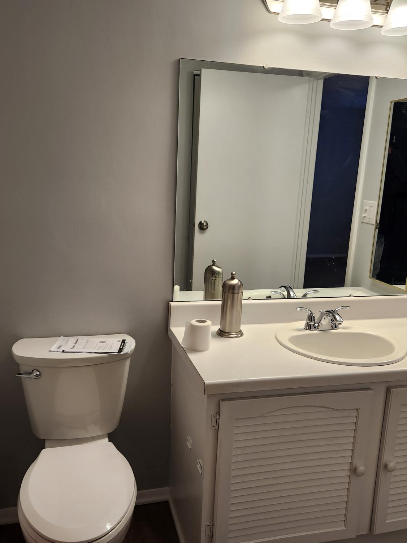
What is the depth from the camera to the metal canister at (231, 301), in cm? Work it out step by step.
Edges: (233, 271), (232, 338)
True size parallel to the image plane ≈ 25.7 cm
Size in pixels = sqrt((233 - 232)^2 + (338 - 271)^2) = 67 px
Focal length ≈ 490 px
Depth = focal length * true size / size in pixels = 490 * 25.7 / 67 = 188.0 cm
